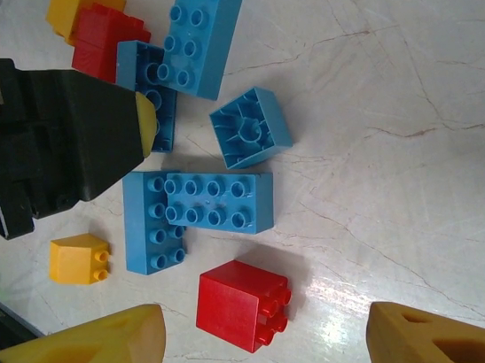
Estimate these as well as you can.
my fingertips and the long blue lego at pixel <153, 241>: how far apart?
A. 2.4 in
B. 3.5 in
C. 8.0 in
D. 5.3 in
D. 5.3 in

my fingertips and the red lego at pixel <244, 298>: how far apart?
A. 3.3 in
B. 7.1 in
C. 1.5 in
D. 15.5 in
A. 3.3 in

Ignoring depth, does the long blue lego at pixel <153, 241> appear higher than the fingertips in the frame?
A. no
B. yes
B. yes

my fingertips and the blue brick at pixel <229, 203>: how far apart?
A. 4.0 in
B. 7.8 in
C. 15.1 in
A. 4.0 in

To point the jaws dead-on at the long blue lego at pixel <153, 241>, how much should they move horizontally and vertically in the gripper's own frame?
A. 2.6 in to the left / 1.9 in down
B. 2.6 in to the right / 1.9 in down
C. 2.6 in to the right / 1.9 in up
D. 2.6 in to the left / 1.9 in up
A. 2.6 in to the left / 1.9 in down

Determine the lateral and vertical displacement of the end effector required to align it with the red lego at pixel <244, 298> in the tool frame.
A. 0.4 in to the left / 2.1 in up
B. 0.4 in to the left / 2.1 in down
B. 0.4 in to the left / 2.1 in down

